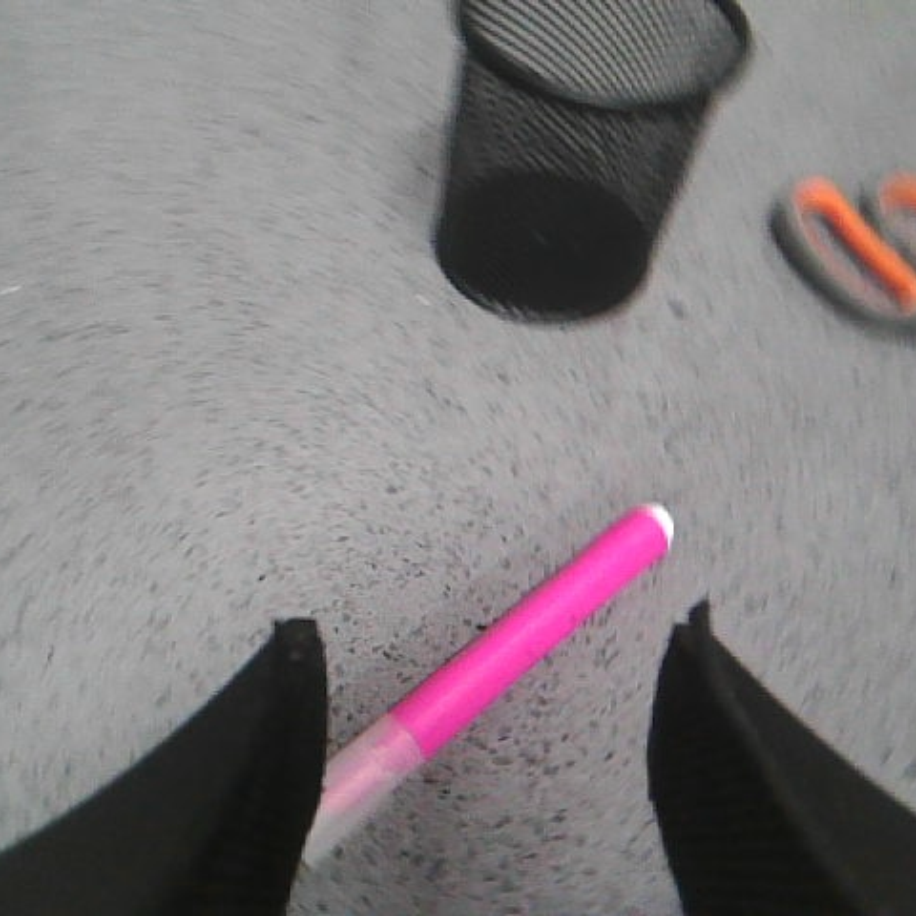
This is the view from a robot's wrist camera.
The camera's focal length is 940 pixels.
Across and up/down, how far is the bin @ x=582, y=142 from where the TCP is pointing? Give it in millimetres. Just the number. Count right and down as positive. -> [+26, -53]
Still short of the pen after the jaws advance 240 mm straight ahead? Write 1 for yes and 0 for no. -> 0
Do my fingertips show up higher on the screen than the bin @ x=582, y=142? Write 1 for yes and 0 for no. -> 0
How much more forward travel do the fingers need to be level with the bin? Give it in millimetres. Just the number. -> 173
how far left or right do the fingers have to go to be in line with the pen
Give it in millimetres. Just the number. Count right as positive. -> +7
